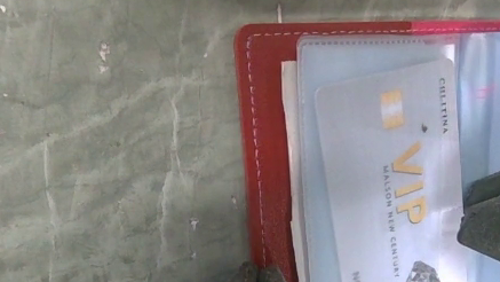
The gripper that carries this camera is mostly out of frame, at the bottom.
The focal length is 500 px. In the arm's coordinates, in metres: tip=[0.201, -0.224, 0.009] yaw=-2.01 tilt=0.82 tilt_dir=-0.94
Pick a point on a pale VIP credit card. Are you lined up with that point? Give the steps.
Pale VIP credit card: at (387, 114)
Going straight down, the gripper lands at: (253, 269)
Offset right in the picture ≈ 0.042 m
Offset up in the picture ≈ 0.047 m
Picture right, in the arm's axes = (cos(yaw), sin(yaw)) = (cos(-2.01), sin(-2.01)) = (-0.425, -0.905)
Picture up, in the arm's axes = (-sin(yaw), cos(yaw)) = (0.905, -0.425)
Move = offset right × picture right + offset up × picture up = 0.042 × (-0.425, -0.905) + 0.047 × (0.905, -0.425) = (0.025, -0.058) m
Goal = tip + move = (0.201, -0.224) + (0.025, -0.058) = (0.226, -0.282) m
Distance to move = √(0.025² + (-0.058)²) = 0.063 m
Lined up (within 0.02 m)? 0.063 ≥ 0.02, so no
